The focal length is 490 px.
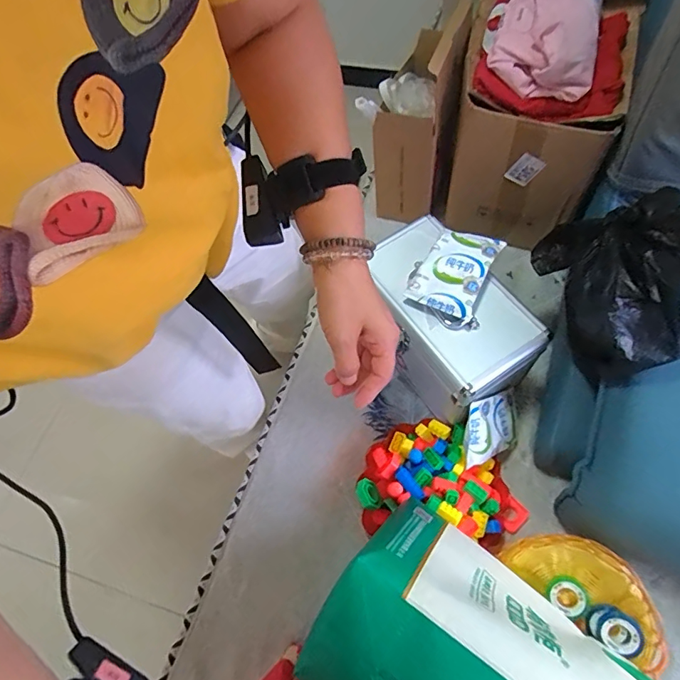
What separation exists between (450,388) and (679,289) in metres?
0.287

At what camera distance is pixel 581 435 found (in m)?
0.685

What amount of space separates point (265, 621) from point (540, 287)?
0.746 meters

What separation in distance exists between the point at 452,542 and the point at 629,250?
0.414 metres

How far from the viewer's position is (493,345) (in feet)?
2.209

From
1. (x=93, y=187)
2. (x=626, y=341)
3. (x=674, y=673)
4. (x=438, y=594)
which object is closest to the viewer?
(x=93, y=187)

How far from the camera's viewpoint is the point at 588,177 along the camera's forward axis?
0.764 meters

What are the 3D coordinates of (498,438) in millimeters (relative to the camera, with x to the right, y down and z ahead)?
(231, 143, 716)

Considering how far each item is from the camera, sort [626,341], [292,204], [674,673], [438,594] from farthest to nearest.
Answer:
[674,673], [626,341], [438,594], [292,204]

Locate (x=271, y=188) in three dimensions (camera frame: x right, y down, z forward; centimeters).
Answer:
(-5.5, -12.3, 39.0)

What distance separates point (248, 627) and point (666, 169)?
0.885 m

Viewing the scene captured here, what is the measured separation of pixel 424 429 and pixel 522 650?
0.339m

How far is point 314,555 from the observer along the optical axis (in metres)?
0.733

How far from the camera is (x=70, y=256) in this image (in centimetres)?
24.2

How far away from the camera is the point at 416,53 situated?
2.927 feet

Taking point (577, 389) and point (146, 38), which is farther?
point (577, 389)

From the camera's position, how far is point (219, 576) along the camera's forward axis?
736mm

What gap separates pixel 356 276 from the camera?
37.5 cm

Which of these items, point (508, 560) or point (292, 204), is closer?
point (292, 204)

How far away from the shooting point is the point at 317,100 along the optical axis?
0.357m

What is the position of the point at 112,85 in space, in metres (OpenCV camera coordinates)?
(-0.105, -0.118, 0.222)

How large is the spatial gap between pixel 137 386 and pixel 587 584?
0.623 metres

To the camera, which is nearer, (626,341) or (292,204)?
(292,204)
